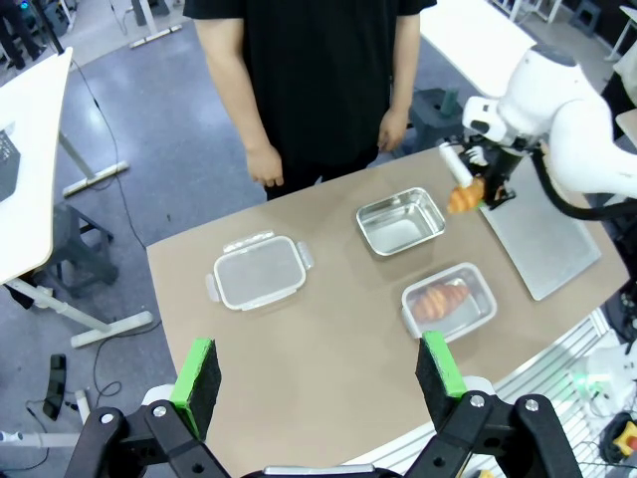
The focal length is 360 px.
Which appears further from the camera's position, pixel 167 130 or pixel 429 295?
pixel 167 130

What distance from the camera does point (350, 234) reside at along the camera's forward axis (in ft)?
2.692

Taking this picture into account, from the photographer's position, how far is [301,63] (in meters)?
0.640

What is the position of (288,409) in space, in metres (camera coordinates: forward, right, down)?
(0.657, -0.059, 0.324)

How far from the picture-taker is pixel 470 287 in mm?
750

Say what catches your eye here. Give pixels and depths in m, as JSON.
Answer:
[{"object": "held bread", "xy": [463, 195], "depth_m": 0.612}, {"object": "open container", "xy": [400, 220], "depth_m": 0.841}]

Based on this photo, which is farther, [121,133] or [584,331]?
[121,133]

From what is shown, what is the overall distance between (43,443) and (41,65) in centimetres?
169.0

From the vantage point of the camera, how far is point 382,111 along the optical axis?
33.74 inches

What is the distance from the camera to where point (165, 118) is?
7.069ft

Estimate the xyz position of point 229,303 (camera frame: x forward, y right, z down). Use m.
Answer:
(0.741, -0.188, 0.124)

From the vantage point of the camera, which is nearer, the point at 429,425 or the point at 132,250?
the point at 429,425

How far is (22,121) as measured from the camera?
1.042 metres

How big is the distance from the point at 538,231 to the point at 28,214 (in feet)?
4.851

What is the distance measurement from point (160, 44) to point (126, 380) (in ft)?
8.566

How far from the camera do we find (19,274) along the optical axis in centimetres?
76.7

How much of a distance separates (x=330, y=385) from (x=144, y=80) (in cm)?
262.0

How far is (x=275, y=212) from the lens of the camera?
2.758 ft
